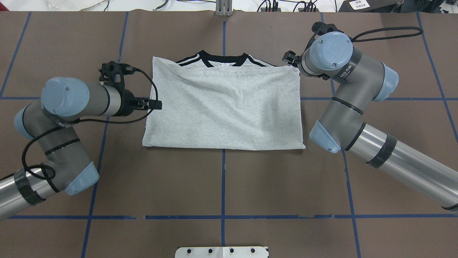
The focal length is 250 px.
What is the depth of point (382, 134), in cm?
52.9
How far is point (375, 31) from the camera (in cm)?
100.9
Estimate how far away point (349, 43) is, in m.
0.501
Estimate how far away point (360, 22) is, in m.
1.024
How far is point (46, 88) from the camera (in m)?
0.491
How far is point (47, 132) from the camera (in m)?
0.535
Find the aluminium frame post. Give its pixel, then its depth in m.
(223, 8), 0.991 m
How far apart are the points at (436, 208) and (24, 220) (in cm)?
124.8
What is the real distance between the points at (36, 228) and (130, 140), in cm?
36.1
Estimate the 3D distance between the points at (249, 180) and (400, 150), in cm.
42.2
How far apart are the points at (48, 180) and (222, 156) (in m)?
0.463
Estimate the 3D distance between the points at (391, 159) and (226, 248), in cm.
48.1
